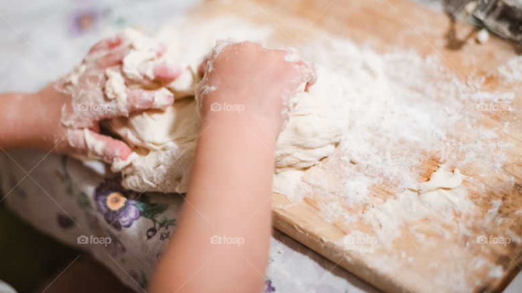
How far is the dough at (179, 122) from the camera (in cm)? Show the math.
Edges: (104, 125), (345, 123)
Actual size ≈ 14.2 cm
Size in the image = √((345 - 104)² + (125 - 123)²) = 241 px
Focal length ≈ 870 px
Depth = focal length × actual size / size in the image = 870 × 14.2 / 241 = 51.3 cm
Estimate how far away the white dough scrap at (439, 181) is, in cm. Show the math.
Edges: (416, 185), (463, 178)
Actual size ≈ 2.7 cm
Size in the image = √((463 - 416)² + (185 - 178)²) = 48 px
Depth = focal length × actual size / size in the image = 870 × 2.7 / 48 = 48.9 cm
